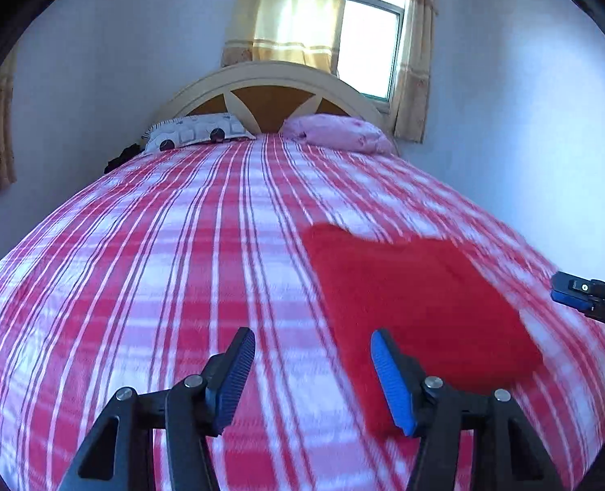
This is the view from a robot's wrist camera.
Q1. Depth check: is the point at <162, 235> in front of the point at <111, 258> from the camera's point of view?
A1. no

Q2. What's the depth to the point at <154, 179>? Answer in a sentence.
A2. That's 24.0 inches.

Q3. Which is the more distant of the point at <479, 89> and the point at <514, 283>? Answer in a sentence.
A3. The point at <479, 89> lies farther out.

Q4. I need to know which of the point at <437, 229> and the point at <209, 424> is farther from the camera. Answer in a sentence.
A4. It would be the point at <437, 229>.

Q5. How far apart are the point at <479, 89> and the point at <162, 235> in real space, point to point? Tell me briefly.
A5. approx 82.3 inches

